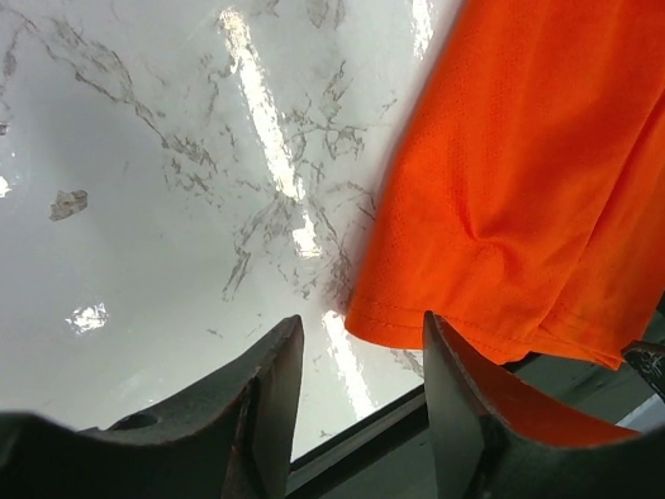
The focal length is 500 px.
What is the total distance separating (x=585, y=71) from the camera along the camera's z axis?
0.636 feet

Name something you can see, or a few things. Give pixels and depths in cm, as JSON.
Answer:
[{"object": "orange hem", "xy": [549, 162], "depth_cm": 20.3}]

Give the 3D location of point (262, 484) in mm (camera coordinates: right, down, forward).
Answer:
(-13, 43, 89)

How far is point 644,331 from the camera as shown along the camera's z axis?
0.931 feet

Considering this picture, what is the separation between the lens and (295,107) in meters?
0.158

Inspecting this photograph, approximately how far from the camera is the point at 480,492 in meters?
0.071

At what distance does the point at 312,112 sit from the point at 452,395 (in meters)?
0.103

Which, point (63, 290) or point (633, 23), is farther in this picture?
point (633, 23)

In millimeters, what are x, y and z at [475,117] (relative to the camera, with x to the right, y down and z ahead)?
(53, -49, 182)

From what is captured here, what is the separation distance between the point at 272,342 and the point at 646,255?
0.244 meters

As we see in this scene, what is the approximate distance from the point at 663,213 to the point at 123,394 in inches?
10.99

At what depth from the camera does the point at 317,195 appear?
172 millimetres

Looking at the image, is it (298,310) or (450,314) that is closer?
(298,310)

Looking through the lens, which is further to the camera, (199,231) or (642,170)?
(642,170)

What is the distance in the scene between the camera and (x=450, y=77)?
0.563 ft

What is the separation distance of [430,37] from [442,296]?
0.100 meters

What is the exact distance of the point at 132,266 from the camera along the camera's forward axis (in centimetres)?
15.4

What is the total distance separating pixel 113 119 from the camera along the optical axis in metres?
0.138
